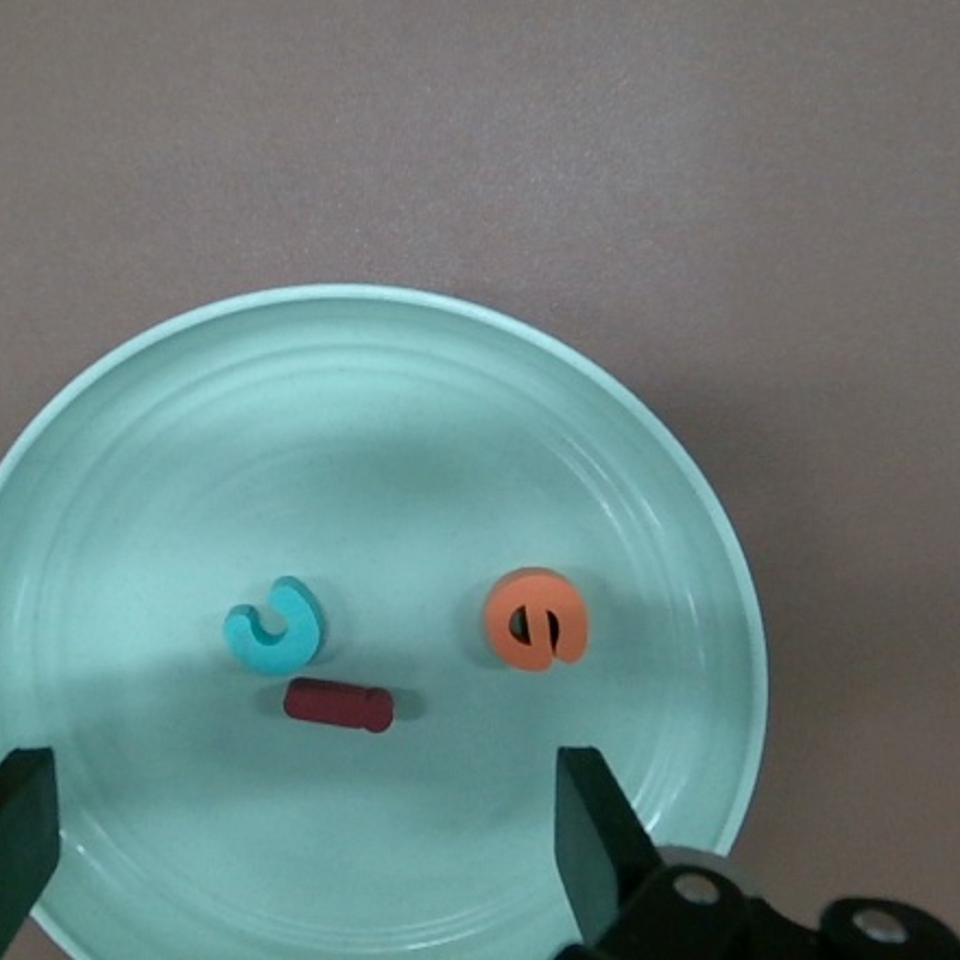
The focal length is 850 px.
| the plate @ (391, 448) lateral position vs fingertips | 18 mm right. |
| the plate vertical alignment error from the gripper's centerline, hand camera | 57 mm up. |
| the plate approach depth from the fingertips | 55 mm. |
